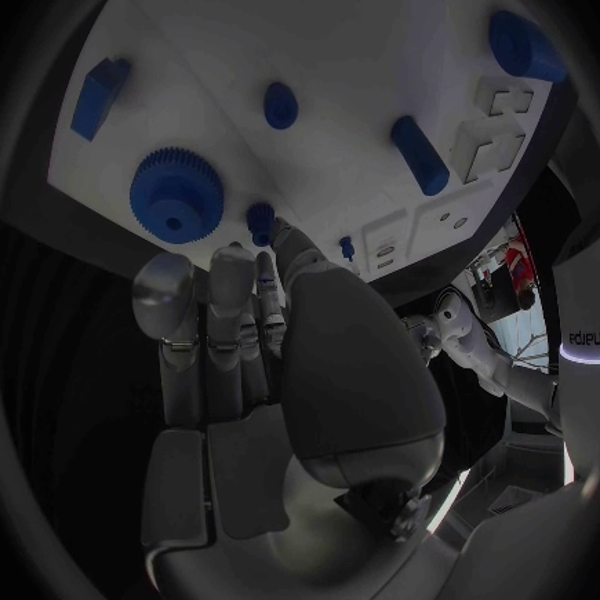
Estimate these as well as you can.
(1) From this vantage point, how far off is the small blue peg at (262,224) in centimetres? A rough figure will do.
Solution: 12cm
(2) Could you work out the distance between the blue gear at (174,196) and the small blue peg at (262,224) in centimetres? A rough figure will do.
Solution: 6cm
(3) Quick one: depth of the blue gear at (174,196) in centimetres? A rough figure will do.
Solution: 8cm
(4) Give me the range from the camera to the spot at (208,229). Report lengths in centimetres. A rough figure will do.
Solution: 12cm
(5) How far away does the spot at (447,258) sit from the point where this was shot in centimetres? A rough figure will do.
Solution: 33cm
